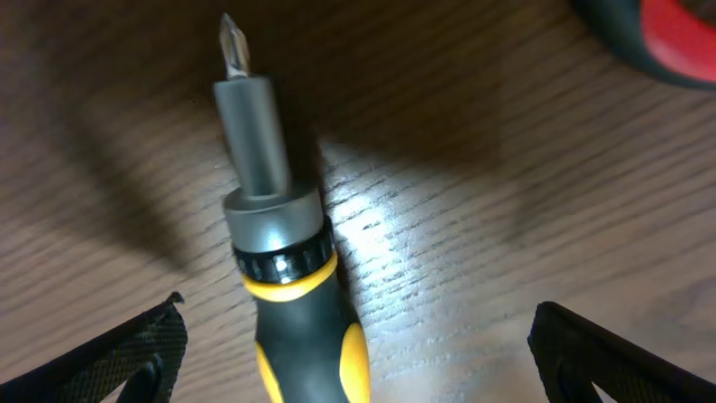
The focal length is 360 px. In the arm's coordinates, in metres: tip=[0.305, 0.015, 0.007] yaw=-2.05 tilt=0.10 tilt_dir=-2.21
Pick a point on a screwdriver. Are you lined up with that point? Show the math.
Screwdriver: pixel (311, 350)
Where the gripper would land: (353, 333)
Offset right in the picture ≈ -0.011 m
Offset up in the picture ≈ 0.002 m
Picture right, in the arm's axes = (cos(yaw), sin(yaw)) = (cos(-2.05), sin(-2.05)) = (-0.461, -0.887)
Picture up, in the arm's axes = (-sin(yaw), cos(yaw)) = (0.887, -0.461)
Move = offset right · picture right + offset up · picture up = -0.011 · (-0.461, -0.887) + 0.002 · (0.887, -0.461) = (0.007, 0.009) m
Goal = tip + move = (0.305, 0.015) + (0.007, 0.009) = (0.312, 0.024) m
Length of the move = √(0.007² + 0.009²) = 0.011 m
Lined up (within 0.02 m)? 0.011 < 0.02, so yes
